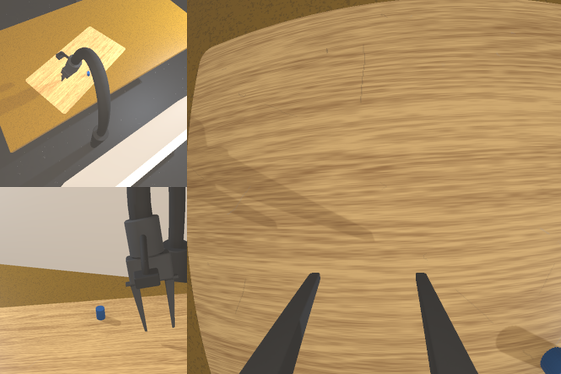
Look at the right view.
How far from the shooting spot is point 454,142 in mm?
173

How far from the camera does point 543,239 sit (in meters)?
0.157

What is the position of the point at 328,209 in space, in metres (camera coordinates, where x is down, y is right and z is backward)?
(0.015, -0.031, -0.185)

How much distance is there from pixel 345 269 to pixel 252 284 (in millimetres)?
79

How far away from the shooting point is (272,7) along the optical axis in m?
0.211

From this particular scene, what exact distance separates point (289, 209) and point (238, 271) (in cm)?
6.9

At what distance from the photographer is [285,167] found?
19.3 cm

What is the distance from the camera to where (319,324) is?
180 mm

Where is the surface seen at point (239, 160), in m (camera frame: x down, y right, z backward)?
(-0.022, -0.106, -0.201)

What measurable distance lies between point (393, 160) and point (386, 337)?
121 millimetres

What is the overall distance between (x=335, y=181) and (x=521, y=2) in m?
0.211

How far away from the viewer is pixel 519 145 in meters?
0.165

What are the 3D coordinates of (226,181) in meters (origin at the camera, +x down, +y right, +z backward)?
(-0.005, -0.119, -0.202)

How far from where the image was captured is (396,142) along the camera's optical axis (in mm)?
180

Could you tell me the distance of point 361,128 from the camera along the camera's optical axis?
0.607ft

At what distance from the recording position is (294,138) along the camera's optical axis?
7.61 inches
